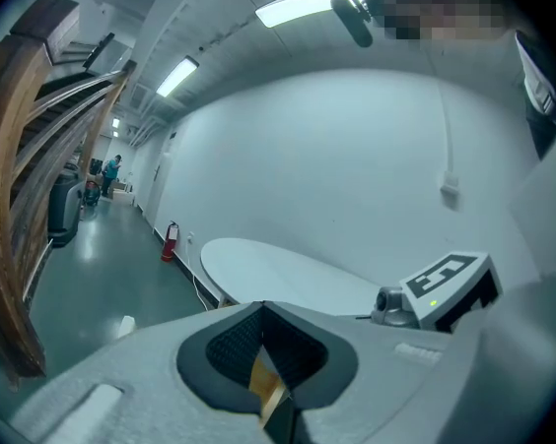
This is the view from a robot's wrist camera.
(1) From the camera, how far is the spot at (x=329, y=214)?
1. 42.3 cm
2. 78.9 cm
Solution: 2.
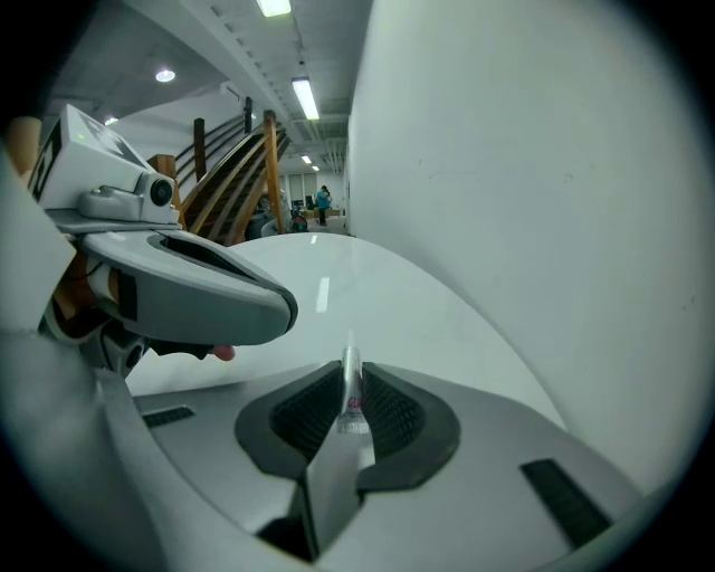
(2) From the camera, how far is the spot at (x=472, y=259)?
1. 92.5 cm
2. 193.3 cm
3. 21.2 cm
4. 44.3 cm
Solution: 3.
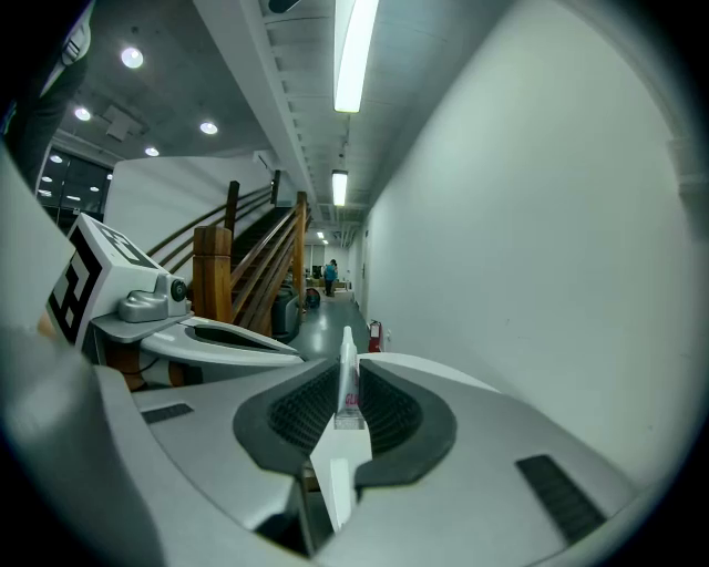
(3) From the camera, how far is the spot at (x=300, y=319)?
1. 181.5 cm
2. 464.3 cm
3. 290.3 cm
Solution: 3.
